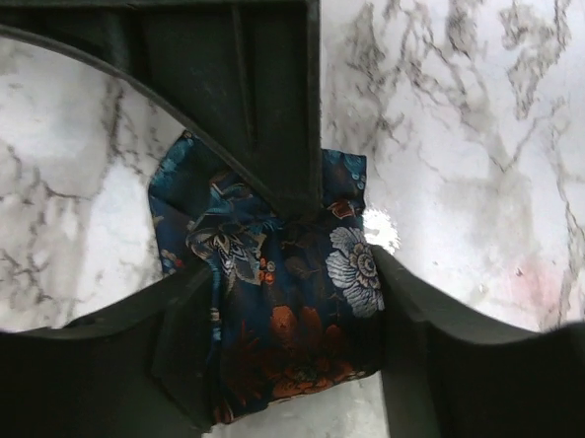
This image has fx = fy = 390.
How far are the tips of the gripper jaws from the fabric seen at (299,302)? (in m) A rough figure will do. Leave out the unit.
=> 0.04
